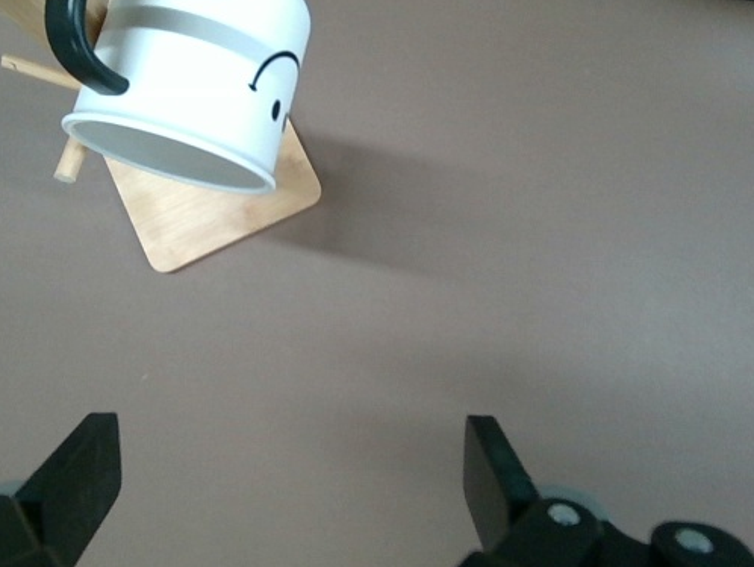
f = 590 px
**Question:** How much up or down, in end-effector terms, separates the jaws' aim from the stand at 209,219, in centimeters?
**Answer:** up by 3.7 centimeters

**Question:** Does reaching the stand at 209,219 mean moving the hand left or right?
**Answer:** left

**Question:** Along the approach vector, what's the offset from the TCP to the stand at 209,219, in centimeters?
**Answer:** 34.8 centimeters

